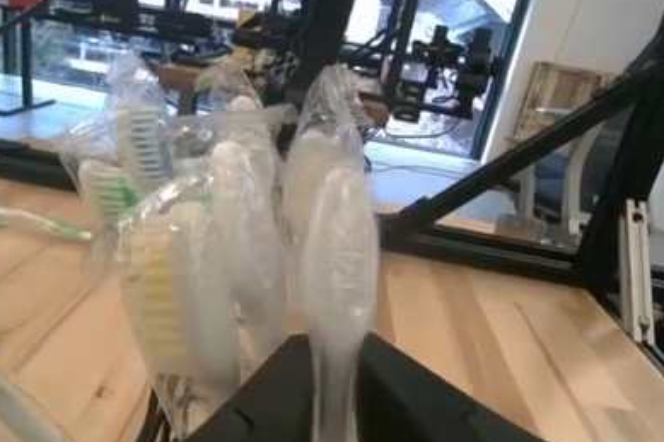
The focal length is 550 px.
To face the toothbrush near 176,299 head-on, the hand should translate 3.1 centimetres left and 1.2 centimetres up.
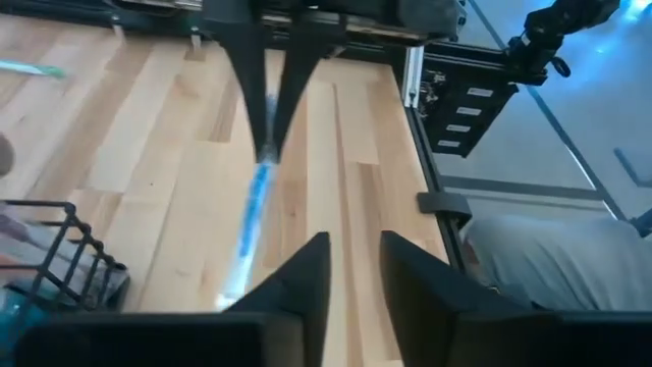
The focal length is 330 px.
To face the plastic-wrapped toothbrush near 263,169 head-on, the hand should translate 4.7 centimetres left and 0.0 centimetres up.
